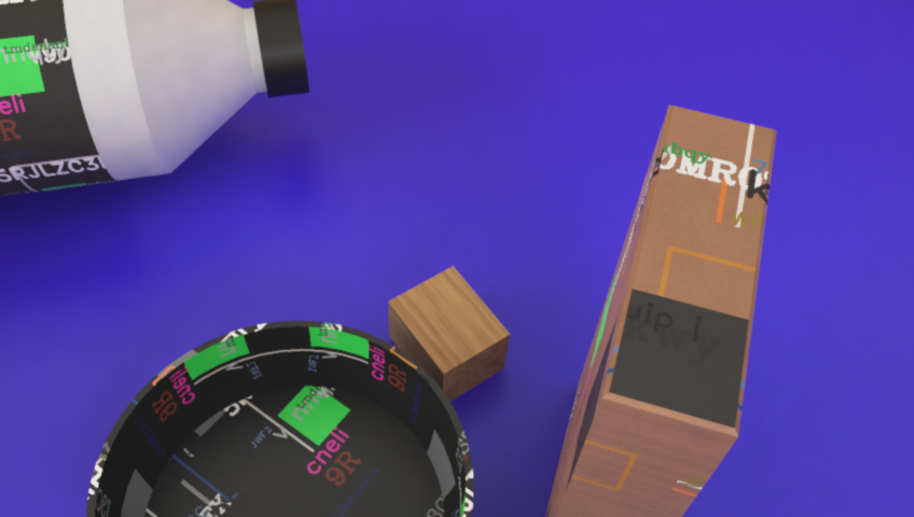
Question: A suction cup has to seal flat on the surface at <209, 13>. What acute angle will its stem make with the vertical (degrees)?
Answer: 37 degrees

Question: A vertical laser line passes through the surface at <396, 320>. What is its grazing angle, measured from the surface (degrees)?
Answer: 1 degree

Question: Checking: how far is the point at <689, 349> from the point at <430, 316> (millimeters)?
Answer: 118 mm

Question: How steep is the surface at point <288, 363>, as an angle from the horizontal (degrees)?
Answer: 78 degrees

